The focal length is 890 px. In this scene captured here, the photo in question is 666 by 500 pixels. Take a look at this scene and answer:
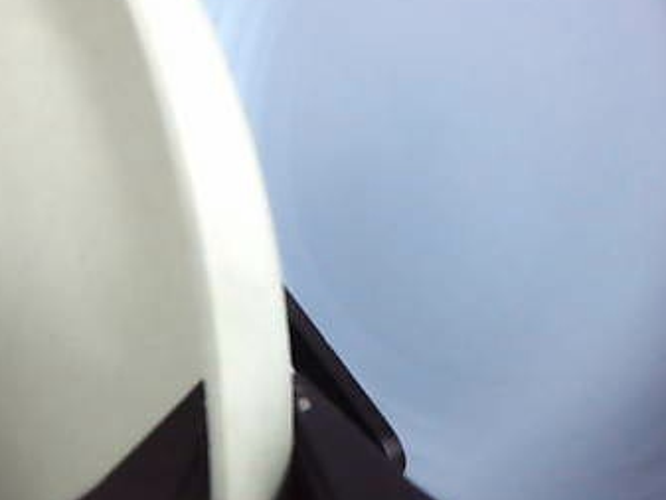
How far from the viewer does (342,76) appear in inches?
9.50

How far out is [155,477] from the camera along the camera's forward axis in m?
0.098

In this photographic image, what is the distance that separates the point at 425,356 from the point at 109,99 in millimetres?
116

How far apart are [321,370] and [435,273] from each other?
0.038 metres

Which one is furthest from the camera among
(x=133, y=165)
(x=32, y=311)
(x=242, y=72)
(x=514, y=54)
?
(x=242, y=72)

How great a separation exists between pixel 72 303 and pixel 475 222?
3.98 inches

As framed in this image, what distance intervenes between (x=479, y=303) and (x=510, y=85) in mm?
52

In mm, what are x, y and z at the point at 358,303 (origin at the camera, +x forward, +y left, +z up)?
(245, -7, -14)

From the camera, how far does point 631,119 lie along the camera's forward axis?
0.194 meters

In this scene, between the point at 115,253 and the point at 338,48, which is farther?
the point at 338,48

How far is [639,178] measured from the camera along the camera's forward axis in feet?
0.636

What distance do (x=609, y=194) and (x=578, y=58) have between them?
31 millimetres

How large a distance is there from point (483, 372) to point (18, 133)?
12.2 cm

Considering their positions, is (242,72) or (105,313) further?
(242,72)

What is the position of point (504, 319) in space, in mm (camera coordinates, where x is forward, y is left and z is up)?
(217, -40, -16)

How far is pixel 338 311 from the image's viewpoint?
24.9 cm

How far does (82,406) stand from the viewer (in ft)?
0.553

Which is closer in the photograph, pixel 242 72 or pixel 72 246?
pixel 72 246

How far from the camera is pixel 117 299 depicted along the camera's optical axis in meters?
0.157

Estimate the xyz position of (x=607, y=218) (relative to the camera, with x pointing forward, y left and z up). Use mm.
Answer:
(199, -59, 7)

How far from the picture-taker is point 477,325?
223mm

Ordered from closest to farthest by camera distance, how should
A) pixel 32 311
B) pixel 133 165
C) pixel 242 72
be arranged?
pixel 133 165 → pixel 32 311 → pixel 242 72

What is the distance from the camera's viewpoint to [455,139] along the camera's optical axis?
0.223 m
